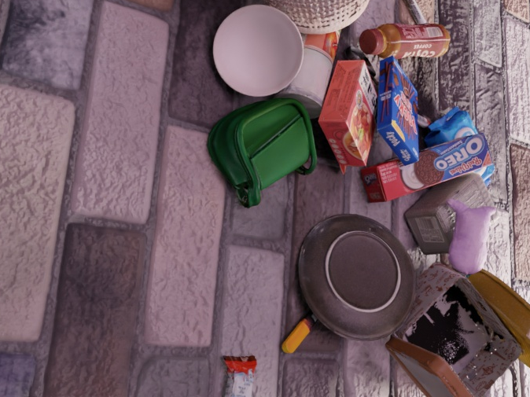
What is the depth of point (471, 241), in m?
1.044
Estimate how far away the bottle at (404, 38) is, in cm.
117.3
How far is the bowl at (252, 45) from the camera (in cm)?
95.5
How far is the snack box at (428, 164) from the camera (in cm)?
110.8
